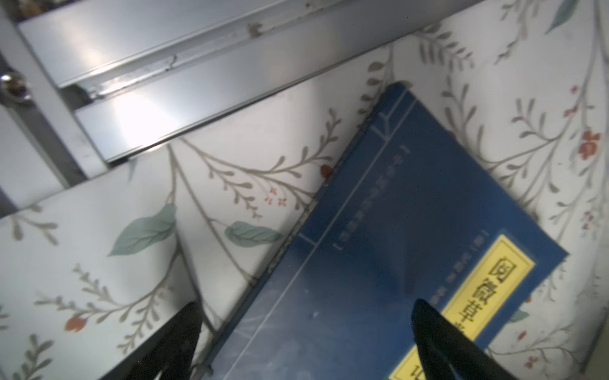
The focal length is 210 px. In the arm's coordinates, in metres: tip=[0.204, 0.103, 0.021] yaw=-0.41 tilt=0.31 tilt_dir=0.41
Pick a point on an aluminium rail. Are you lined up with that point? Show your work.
Aluminium rail: pixel (197, 82)
Spot straight below the gripper: (304, 310)
Offset right in the image ≈ -0.037 m
Offset up in the image ≈ 0.090 m
Image right, in the arm's axes = (cos(yaw), sin(yaw)) = (cos(-0.41), sin(-0.41)) = (0.917, -0.399)
Image up, in the arm's axes = (-sin(yaw), cos(yaw)) = (0.399, 0.917)
Move = offset right × image right + offset up × image up = -0.037 × (0.917, -0.399) + 0.090 × (0.399, 0.917) = (0.002, 0.097) m
Target = tip + move = (0.204, 0.103) + (0.002, 0.097) = (0.206, 0.200) m
Distance to move = √(0.002² + 0.097²) = 0.097 m
Lined up (within 0.02 m)? 0.097 ≥ 0.02, so no
